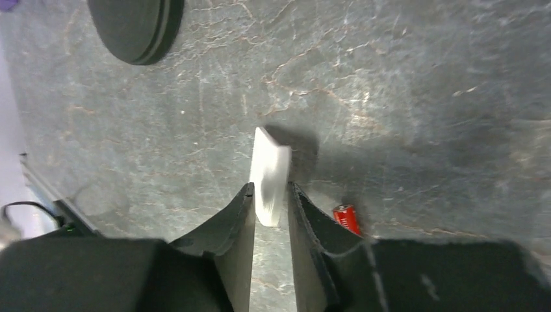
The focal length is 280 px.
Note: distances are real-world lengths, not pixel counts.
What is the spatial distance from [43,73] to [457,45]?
49.3 cm

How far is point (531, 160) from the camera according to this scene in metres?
0.098

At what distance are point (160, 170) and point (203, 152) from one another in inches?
2.76

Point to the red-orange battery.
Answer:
(346, 218)

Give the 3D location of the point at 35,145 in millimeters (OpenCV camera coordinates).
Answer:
(-439, -19, 511)

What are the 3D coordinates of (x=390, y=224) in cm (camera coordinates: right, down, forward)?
(5.6, 3.3, 13.4)

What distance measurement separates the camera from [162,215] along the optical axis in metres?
0.272

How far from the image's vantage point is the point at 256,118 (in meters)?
0.170

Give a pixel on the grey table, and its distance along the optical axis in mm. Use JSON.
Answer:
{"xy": [403, 97], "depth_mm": 118}

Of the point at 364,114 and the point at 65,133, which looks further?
the point at 65,133

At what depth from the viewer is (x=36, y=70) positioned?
15.87 inches

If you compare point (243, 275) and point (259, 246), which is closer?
point (243, 275)

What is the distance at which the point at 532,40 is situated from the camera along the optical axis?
9.1 centimetres

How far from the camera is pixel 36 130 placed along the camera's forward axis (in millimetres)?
480

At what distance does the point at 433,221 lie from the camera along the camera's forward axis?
122 millimetres

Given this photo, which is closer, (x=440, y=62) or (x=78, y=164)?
(x=440, y=62)

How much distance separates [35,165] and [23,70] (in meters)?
0.199

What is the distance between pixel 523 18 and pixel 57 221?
23.87 inches

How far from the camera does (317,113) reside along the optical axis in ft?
0.473
